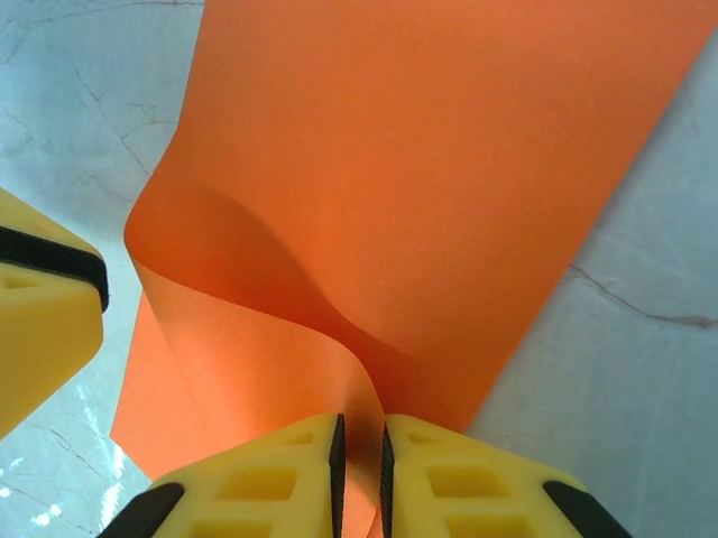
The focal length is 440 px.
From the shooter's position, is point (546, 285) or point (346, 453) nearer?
point (546, 285)

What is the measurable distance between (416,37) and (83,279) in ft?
0.282

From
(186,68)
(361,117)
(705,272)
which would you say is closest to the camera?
(705,272)

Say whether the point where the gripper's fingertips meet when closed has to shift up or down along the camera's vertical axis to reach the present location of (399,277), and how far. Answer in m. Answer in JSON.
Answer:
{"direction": "up", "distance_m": 0.034}

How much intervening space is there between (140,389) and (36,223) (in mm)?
66

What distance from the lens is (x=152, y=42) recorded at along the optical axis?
0.365 feet

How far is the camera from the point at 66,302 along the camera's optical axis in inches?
3.15

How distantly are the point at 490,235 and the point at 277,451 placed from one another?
0.052m

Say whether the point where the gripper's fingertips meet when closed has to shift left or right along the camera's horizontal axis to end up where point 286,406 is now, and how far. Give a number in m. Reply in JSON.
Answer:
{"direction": "left", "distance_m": 0.018}

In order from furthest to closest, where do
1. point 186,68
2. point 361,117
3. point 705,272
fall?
point 186,68
point 361,117
point 705,272

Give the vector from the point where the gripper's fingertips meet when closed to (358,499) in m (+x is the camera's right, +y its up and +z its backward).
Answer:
(0.000, -0.017, -0.007)

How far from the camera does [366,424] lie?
0.311 feet

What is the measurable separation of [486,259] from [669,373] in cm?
3.4

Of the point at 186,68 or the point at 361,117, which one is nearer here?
the point at 361,117

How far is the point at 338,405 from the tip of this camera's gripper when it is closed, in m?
0.009

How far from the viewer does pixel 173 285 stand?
0.394 ft

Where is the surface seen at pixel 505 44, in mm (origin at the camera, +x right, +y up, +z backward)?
(25, 38, -73)

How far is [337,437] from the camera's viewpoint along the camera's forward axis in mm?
80

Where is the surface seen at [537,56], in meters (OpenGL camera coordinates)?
(0.030, 0.035, -0.071)

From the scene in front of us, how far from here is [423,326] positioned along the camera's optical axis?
3.48 inches

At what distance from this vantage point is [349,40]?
0.086 metres

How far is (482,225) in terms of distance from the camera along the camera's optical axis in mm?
80

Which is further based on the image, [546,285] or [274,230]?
[274,230]

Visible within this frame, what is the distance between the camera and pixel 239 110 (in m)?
0.101

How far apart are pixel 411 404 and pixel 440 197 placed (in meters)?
0.043

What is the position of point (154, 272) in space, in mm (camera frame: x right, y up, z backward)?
(-56, -1, -123)

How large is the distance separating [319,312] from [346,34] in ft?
0.189
